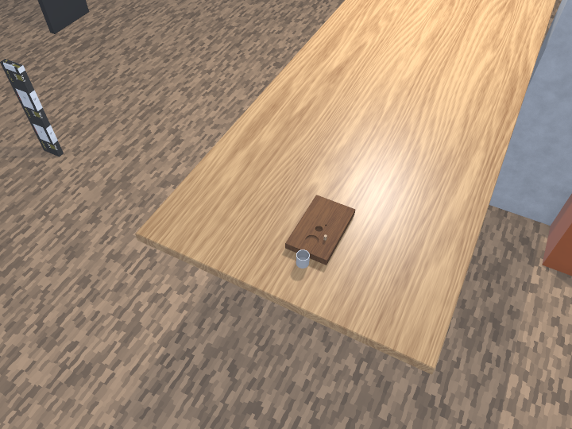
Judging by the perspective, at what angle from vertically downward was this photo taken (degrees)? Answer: 40
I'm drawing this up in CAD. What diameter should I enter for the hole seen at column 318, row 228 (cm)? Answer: 1.8
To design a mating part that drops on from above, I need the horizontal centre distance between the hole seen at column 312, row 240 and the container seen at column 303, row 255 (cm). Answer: 5.6
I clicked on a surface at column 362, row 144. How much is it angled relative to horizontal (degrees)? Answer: 0
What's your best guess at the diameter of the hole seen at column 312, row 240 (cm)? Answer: 3.1
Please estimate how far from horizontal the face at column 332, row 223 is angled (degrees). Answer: 0
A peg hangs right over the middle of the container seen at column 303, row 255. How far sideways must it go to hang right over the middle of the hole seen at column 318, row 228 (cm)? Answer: 9.4
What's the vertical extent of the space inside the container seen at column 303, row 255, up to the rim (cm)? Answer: 2.8
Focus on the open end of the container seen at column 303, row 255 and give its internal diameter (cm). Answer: 2.7
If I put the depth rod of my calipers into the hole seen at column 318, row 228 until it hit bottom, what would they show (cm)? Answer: 0.9
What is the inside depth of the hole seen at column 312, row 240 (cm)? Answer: 0.5
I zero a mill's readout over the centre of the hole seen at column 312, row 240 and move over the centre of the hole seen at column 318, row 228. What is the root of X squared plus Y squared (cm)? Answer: 3.8
